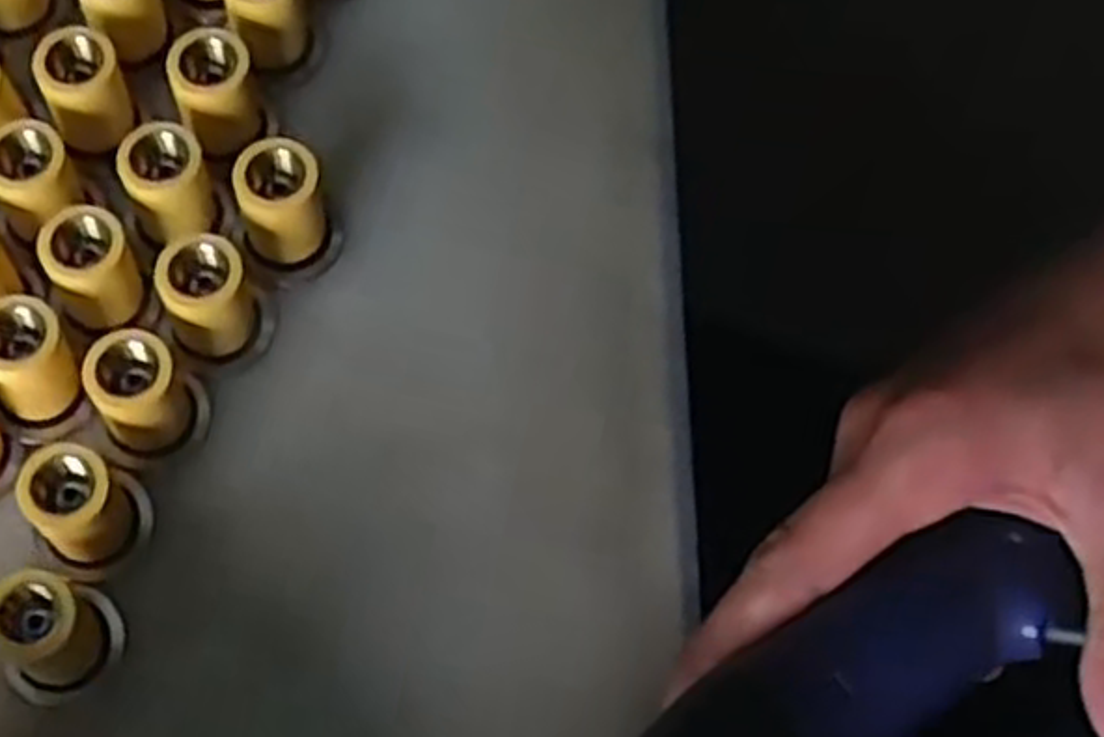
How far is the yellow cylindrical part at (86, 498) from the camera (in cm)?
32.3
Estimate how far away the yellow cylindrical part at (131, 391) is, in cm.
33.2
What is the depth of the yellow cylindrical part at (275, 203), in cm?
34.8
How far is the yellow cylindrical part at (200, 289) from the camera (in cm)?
33.9
